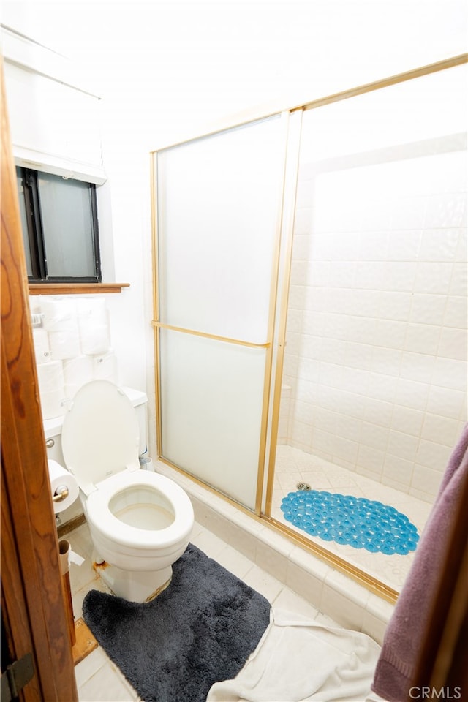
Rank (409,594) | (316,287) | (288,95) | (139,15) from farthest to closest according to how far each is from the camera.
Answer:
(316,287) > (139,15) > (288,95) > (409,594)

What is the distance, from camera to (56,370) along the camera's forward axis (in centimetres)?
133

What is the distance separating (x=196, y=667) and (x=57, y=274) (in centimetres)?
173

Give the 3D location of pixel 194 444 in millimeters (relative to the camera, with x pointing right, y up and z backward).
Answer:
(-232, -542, -1767)

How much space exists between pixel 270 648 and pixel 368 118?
2.52m

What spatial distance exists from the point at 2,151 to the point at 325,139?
6.27ft

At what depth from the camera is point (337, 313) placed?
1.98 metres

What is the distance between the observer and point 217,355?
154cm

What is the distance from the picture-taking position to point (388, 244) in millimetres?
1742

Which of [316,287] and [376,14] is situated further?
[316,287]

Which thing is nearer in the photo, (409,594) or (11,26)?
(409,594)

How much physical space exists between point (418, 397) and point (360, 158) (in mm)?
1419

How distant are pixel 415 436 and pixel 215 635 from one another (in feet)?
4.69

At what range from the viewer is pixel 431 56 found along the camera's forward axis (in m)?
0.86

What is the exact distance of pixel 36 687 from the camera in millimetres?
647

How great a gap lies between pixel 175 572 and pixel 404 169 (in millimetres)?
2333

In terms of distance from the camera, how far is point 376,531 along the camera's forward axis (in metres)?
1.55

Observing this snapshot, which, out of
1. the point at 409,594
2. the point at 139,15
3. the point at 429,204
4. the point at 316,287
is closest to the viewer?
the point at 409,594

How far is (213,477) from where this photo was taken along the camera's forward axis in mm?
1697

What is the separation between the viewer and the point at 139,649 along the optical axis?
1097mm

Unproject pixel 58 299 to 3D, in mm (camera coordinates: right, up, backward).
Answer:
(-780, 230, -1353)

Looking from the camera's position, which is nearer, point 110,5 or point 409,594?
point 409,594

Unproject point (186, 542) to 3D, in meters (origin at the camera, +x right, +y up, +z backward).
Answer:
(-0.18, -0.70, -1.12)
